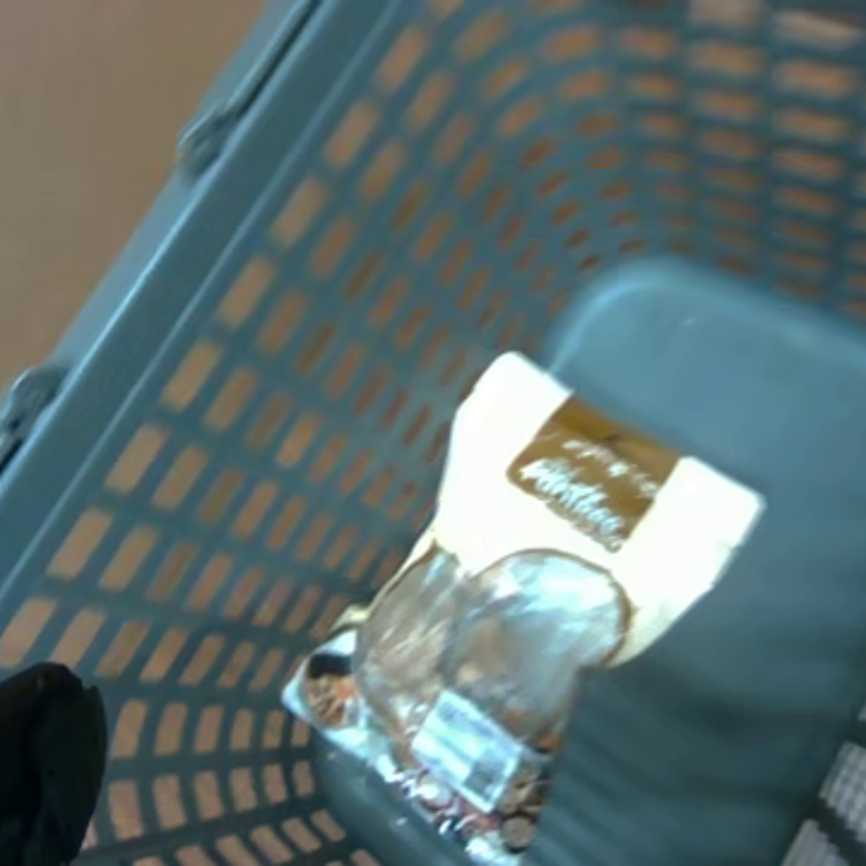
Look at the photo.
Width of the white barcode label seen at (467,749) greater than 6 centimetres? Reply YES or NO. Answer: NO
